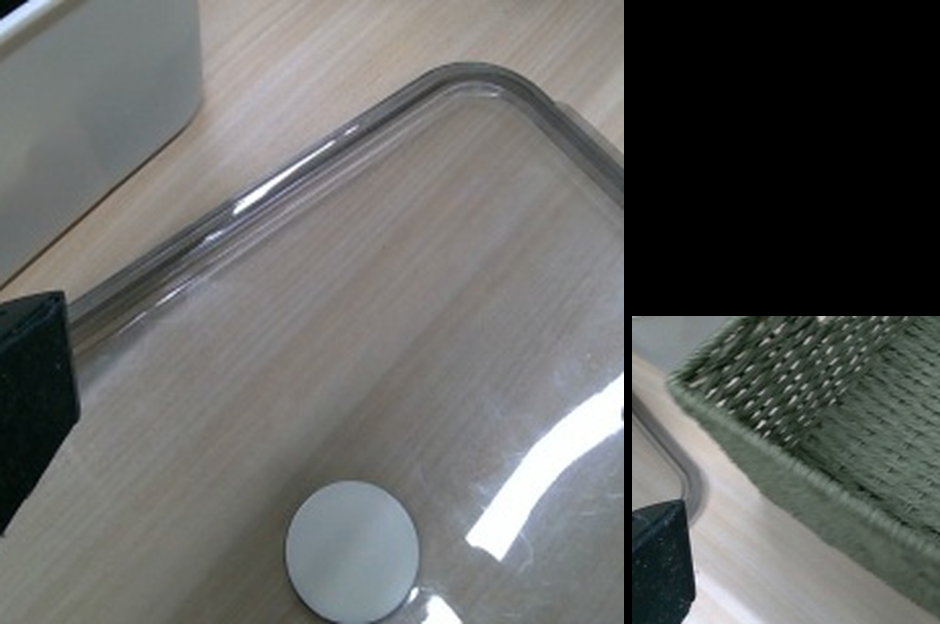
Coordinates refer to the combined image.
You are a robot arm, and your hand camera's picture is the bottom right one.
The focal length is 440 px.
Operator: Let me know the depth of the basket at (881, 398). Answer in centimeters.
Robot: Roughly 30.4 centimeters.
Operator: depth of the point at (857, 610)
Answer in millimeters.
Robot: Roughly 251 millimeters.
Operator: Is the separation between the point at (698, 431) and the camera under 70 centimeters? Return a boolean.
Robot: True
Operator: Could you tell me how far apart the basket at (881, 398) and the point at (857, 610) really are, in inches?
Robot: Roughly 5.7 inches.
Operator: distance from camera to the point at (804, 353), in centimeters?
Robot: Roughly 25.6 centimeters.
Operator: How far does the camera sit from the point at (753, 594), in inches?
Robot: Roughly 10.7 inches.
